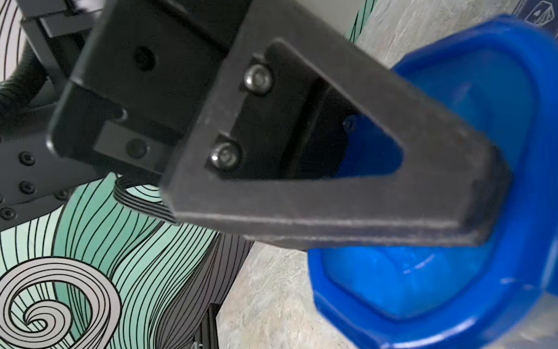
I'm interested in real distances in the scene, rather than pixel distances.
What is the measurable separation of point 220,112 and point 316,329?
0.29m

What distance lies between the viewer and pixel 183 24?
100mm

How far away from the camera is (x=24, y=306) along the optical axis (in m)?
0.58

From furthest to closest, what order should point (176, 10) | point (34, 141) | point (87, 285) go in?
point (87, 285) → point (34, 141) → point (176, 10)

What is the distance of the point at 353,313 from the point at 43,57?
0.546 feet

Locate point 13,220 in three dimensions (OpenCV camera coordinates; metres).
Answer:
(-0.126, 0.021, 0.179)

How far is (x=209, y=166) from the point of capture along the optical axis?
9.3 centimetres

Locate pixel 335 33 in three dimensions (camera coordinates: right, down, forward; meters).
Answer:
(0.015, -0.033, 0.082)

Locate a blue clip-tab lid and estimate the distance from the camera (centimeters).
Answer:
(513,200), 5.7 centimeters

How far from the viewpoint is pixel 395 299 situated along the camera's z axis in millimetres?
71

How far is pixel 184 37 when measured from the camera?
0.331 ft

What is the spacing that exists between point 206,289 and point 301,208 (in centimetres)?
62.7

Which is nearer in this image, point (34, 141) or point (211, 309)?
point (34, 141)

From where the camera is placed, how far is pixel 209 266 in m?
0.64

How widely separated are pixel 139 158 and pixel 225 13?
0.05 meters

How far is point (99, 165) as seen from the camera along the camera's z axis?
0.11m

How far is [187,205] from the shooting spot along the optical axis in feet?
0.30

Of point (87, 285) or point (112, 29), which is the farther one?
point (87, 285)
